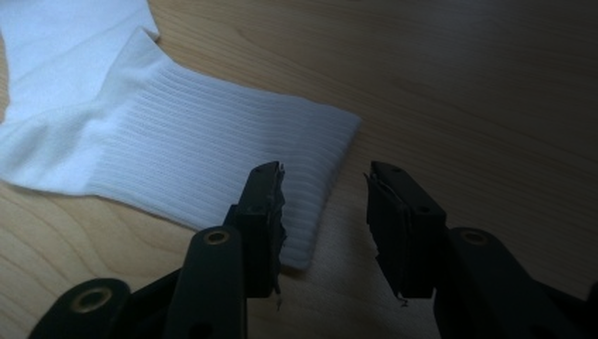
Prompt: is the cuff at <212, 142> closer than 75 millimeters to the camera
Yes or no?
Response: no

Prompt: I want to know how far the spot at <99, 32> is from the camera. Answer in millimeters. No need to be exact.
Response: 177

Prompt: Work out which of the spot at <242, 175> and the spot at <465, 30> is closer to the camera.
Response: spot at <242, 175>

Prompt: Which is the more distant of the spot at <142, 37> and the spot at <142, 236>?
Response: spot at <142, 37>

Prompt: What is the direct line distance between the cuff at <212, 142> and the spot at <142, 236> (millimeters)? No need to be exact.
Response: 50

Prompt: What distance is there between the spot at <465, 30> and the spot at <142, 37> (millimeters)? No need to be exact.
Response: 182

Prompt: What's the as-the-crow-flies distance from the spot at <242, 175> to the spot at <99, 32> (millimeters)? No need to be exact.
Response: 130

